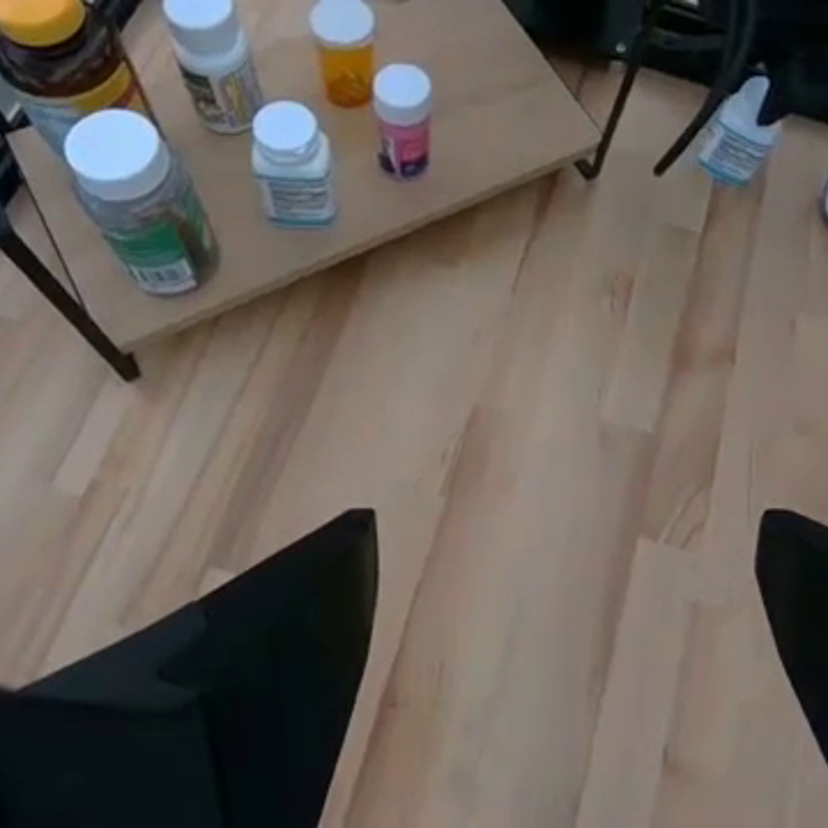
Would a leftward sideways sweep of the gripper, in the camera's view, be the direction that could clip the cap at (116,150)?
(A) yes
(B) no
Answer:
(A)
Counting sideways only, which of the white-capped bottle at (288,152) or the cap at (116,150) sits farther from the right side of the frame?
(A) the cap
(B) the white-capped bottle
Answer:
(A)
